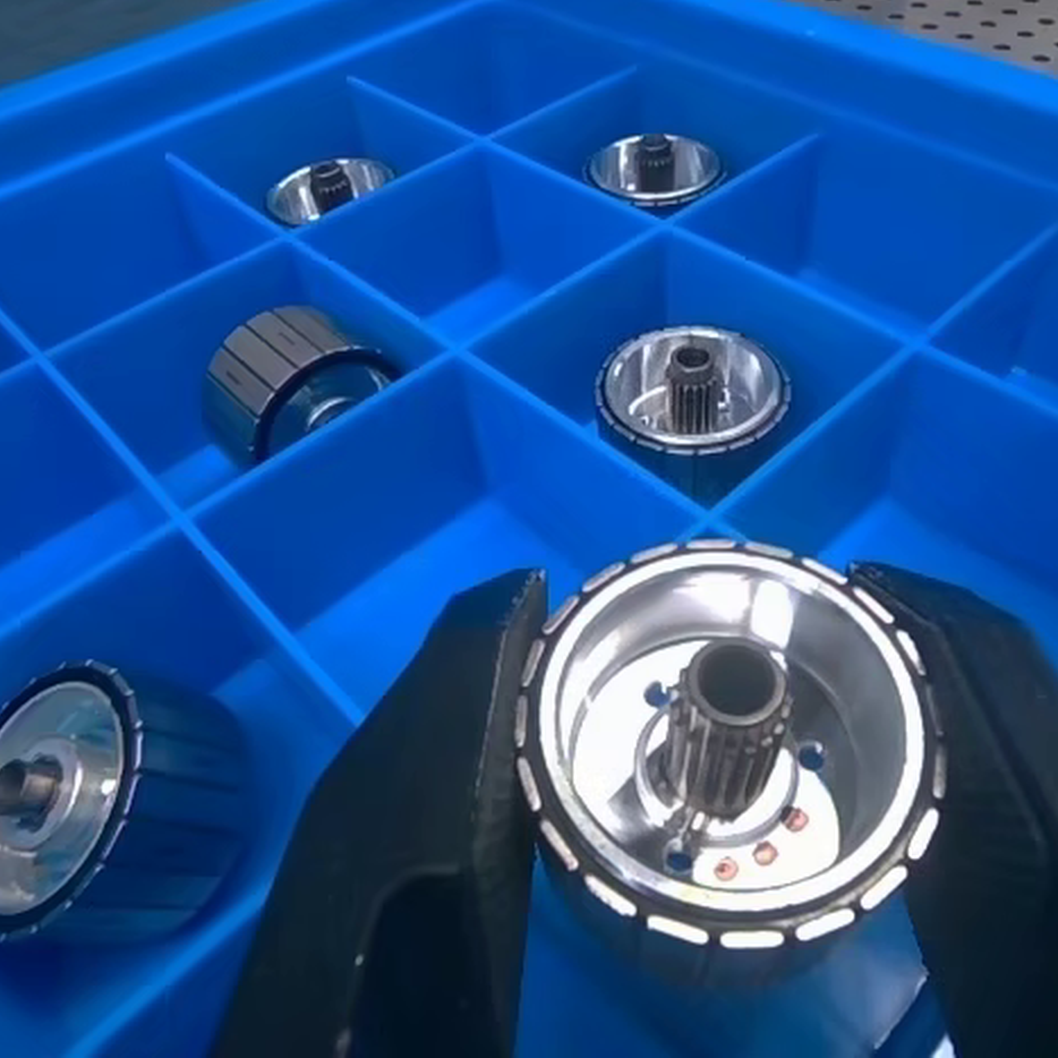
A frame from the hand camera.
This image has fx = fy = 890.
Prompt: How far from the camera would you say the shiny ribbed roller located at (726, 753) is?
[A] 5.4 cm
[B] 7.7 cm
[C] 11.0 cm
[D] 15.8 cm
Response: [B] 7.7 cm

Prompt: Width of the shiny ribbed roller located at (726, 753) greater than 6 cm?
[A] No
[B] Yes
Response: [A] No

